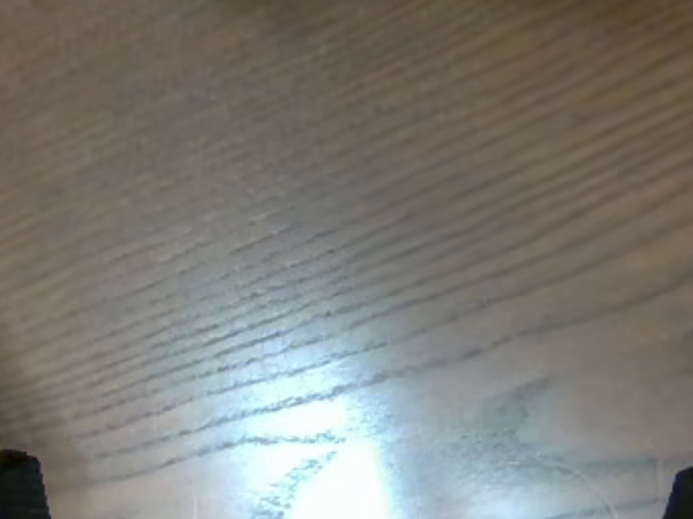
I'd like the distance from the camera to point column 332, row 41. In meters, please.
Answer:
0.197 m
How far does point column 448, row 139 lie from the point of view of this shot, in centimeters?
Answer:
20.2 cm
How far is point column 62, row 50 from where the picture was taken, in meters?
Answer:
0.201 m
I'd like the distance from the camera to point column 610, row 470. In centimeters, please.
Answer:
22.9 cm
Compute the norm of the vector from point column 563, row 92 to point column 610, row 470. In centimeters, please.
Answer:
13.0 cm
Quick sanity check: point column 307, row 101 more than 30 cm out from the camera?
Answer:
no
